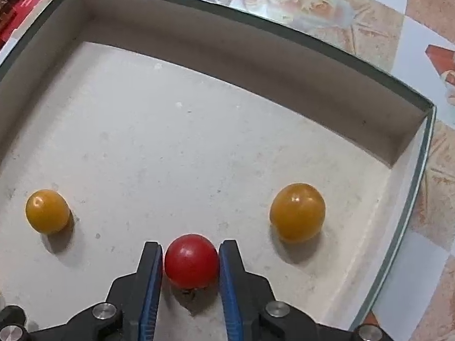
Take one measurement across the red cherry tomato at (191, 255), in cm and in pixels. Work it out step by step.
True span ≈ 2.1 cm
Edge pixels: (191, 234), (191, 289)
Apparent span = 289 - 234 = 55 px
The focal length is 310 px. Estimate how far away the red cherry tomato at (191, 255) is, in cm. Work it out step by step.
Depth = focal length × true span / apparent span = 310 × 2.1 / 55 = 11.8 cm
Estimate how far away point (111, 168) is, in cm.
15.0
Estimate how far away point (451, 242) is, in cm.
10.9
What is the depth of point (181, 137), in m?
0.148
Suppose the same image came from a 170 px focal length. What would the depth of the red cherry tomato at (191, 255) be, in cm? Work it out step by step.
Depth = focal length × true span / apparent span = 170 × 2.1 / 55 = 6.5 cm
